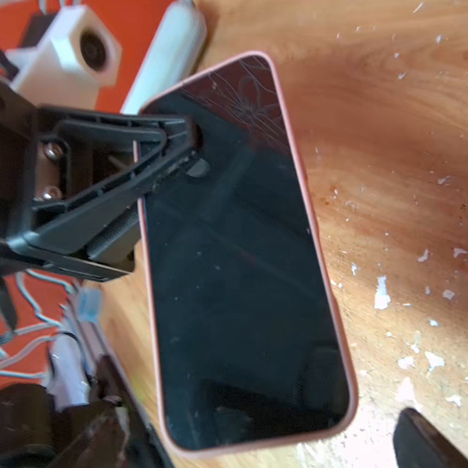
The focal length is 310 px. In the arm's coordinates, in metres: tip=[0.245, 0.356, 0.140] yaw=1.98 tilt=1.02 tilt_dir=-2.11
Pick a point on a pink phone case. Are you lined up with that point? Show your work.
Pink phone case: at (247, 446)
Where the gripper would land, going straight down: (274, 424)
Gap right in the picture ≈ -0.009 m
Gap up in the picture ≈ -0.007 m
Picture right, in the arm's axes = (cos(yaw), sin(yaw)) = (cos(1.98), sin(1.98)) = (-0.398, 0.917)
Picture up, in the arm's axes = (-sin(yaw), cos(yaw)) = (-0.917, -0.398)
Move = gap right * picture right + gap up * picture up = -0.009 * (-0.398, 0.917) + (-0.007) * (-0.917, -0.398) = (0.010, -0.005) m
Target = tip + move = (0.245, 0.356) + (0.010, -0.005) = (0.255, 0.351) m
Length of the move = sqrt(0.010^2 + (-0.005)^2) = 0.011 m
Lined up (within 0.02 m)? 0.011 < 0.02, so yes
